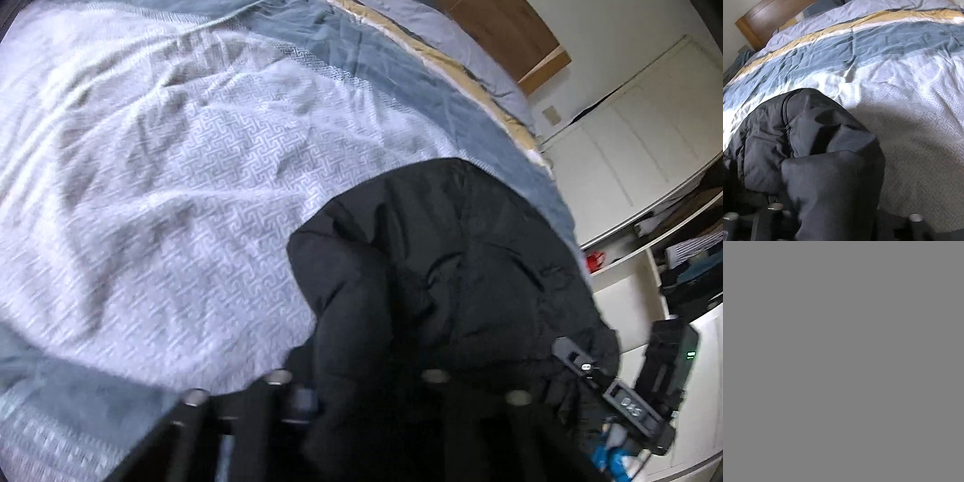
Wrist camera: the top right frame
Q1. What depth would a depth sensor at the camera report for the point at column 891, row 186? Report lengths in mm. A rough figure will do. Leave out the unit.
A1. 132

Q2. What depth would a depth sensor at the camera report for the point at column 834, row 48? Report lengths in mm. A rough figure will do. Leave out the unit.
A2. 438

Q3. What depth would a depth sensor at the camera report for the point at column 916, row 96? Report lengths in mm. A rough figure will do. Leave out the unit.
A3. 200

